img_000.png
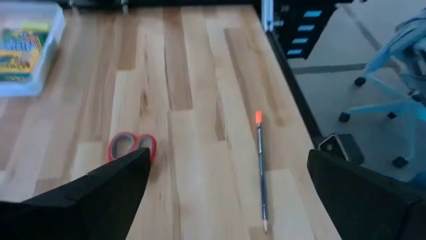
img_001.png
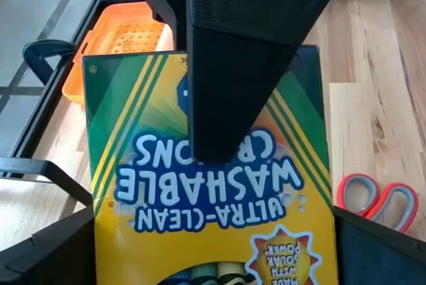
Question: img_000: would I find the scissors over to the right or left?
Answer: left

